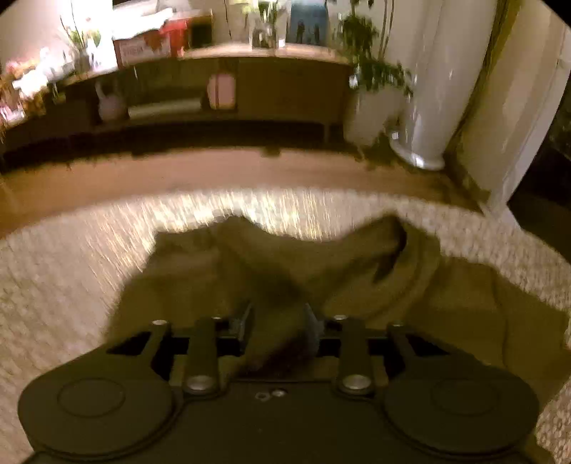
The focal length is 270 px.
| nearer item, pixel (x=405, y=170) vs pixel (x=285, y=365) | Pixel (x=285, y=365) |
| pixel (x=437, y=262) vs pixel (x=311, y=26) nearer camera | Pixel (x=437, y=262) |
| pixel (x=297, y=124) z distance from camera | 55.0 inches |
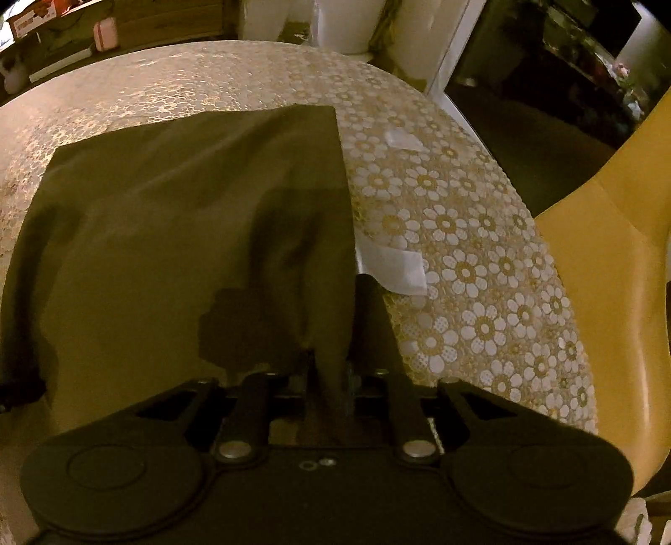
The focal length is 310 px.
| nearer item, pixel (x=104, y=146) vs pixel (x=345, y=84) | Pixel (x=104, y=146) |
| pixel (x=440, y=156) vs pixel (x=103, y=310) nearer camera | Pixel (x=103, y=310) |
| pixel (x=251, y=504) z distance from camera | 1.7 inches |
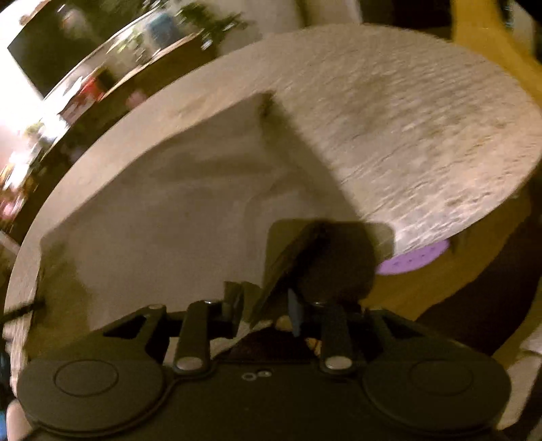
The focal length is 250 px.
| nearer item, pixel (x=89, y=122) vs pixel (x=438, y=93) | Pixel (x=438, y=93) |
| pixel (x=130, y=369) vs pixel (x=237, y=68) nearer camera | Pixel (x=130, y=369) |
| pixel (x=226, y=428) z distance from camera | 1.5 inches |
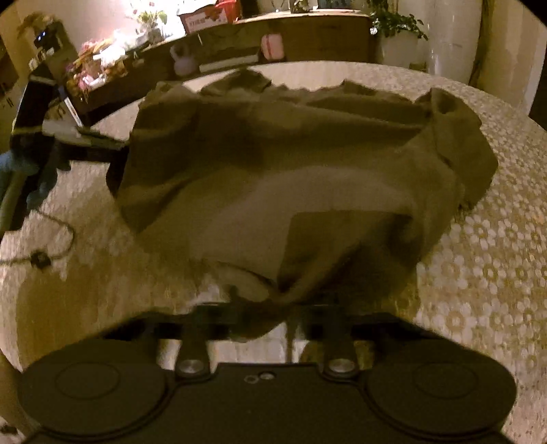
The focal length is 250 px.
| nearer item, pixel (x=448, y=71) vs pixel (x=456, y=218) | Pixel (x=456, y=218) |
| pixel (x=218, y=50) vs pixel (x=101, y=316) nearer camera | Pixel (x=101, y=316) |
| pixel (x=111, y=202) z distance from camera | 13.0 inches |
